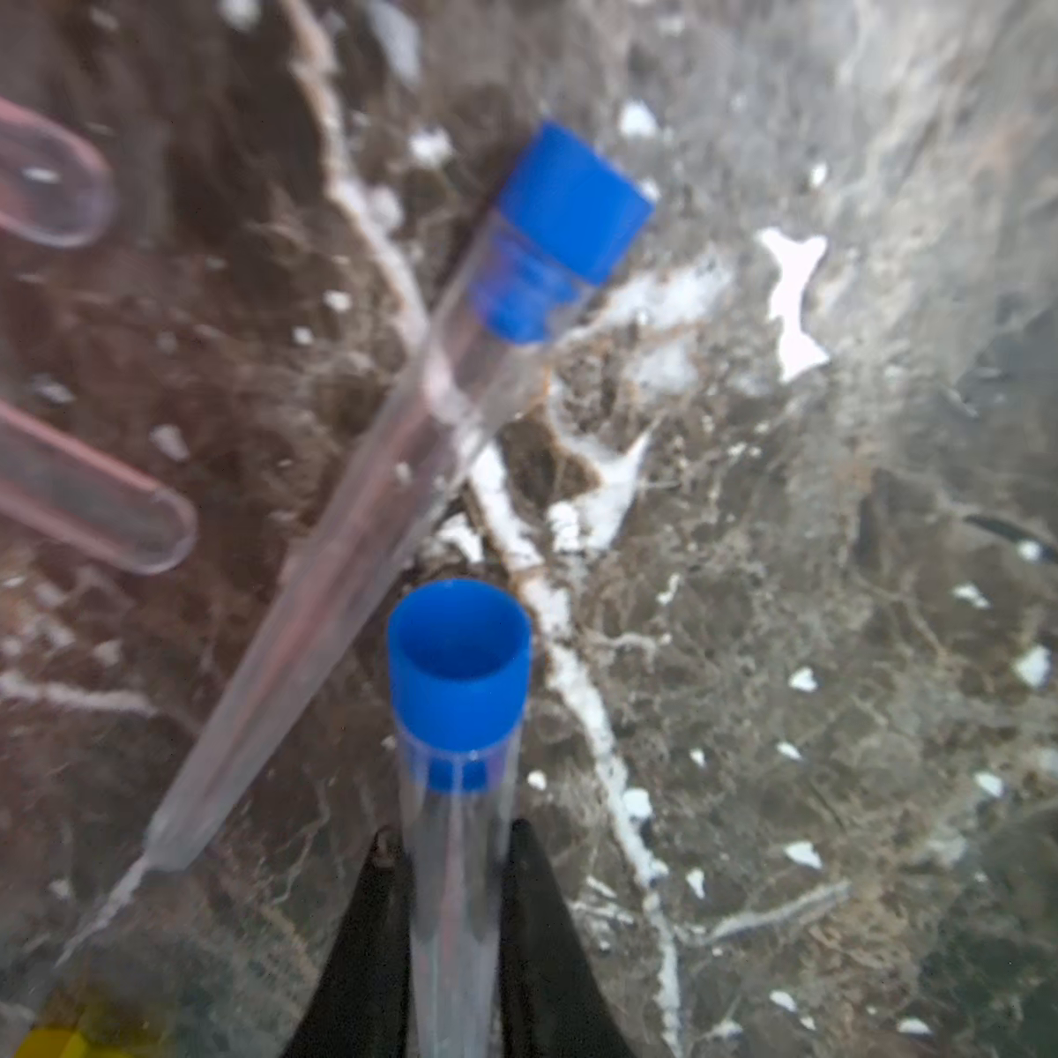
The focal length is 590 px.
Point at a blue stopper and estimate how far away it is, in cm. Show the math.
Location: (573, 207)
Opposite edges: (495, 206), (604, 282)
Apparent size = √((604 - 495)² + (282 - 206)²) = 133 px
Real size ≈ 1.6 cm
Depth = focal length · real size / apparent size = 590 · 1.6 / 133 = 7.1 cm
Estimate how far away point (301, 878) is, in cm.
15.2
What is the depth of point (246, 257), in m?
0.084
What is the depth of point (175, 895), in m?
0.165
